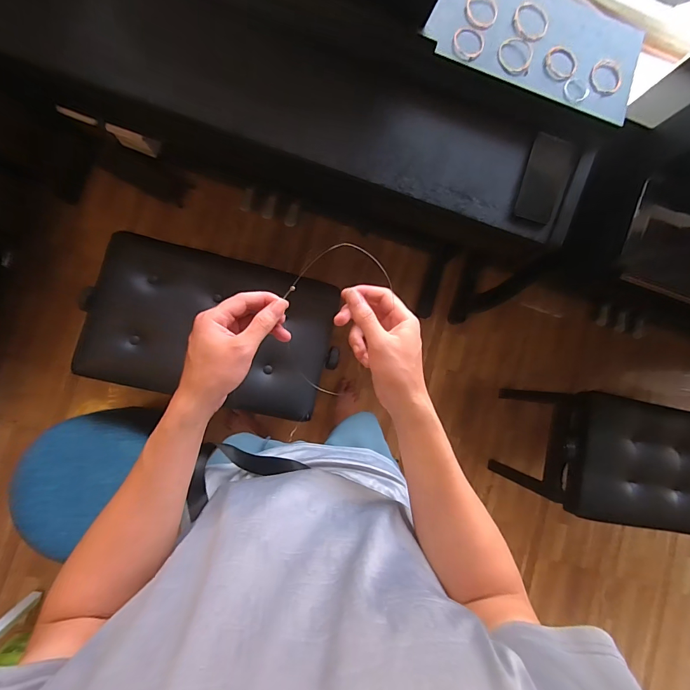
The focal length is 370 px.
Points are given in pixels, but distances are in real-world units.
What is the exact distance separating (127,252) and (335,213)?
0.879m

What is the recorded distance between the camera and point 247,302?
37.7 cm

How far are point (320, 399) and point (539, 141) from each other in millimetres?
1025

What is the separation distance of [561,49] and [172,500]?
0.960m

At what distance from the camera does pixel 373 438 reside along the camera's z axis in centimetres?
71.1

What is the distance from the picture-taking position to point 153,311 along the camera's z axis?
89.3 cm

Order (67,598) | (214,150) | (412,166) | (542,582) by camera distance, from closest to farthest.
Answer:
(67,598)
(412,166)
(214,150)
(542,582)

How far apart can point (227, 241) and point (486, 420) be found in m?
1.325

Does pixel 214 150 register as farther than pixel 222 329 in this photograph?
Yes

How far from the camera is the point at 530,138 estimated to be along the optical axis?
2.365 ft

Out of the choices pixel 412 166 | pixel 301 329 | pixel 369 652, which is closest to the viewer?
pixel 369 652

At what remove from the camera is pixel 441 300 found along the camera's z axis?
161.5 cm

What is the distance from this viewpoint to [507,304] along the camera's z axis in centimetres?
159.7

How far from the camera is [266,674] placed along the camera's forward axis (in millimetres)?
204

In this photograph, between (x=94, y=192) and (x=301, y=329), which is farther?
(x=94, y=192)

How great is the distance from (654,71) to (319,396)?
4.471ft

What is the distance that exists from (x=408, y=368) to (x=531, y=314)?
1.473 meters

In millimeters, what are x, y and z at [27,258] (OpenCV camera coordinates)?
(-1188, -322, 1396)

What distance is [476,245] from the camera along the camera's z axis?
1492mm

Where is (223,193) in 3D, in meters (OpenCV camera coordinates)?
(-0.489, -0.609, 1.499)

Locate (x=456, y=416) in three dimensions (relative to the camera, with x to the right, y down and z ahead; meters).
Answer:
(0.480, 0.308, 1.607)

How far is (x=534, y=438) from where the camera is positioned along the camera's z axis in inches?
63.08
